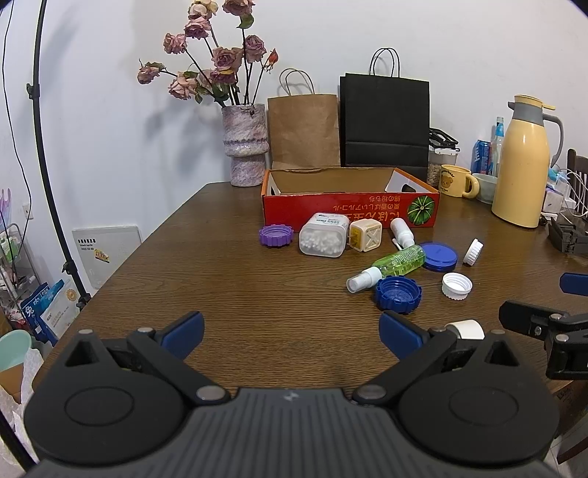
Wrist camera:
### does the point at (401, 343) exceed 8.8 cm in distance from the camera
yes

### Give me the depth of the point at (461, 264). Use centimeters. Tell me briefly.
Close to 36.9 cm.

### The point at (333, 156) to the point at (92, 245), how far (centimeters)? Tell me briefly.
My estimate is 111.3 cm.

